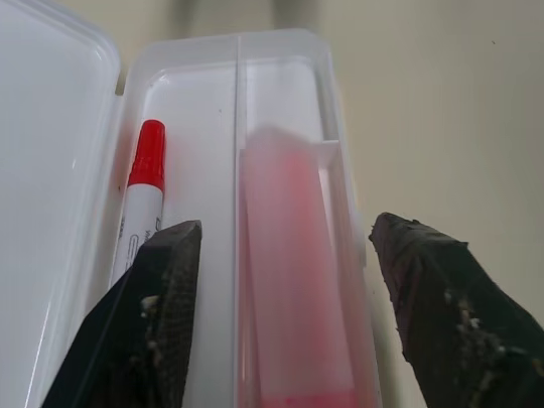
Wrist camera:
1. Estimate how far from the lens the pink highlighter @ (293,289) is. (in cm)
That's 11.6 centimeters.
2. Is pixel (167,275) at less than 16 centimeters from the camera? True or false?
True
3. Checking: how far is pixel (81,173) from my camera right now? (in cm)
Looks like 14.0 centimeters.
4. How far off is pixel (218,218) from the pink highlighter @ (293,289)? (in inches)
Around 1.6 inches, point to point.
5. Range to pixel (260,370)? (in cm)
10.7 centimeters, roughly.
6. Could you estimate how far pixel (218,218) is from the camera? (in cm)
That's 14.0 centimeters.
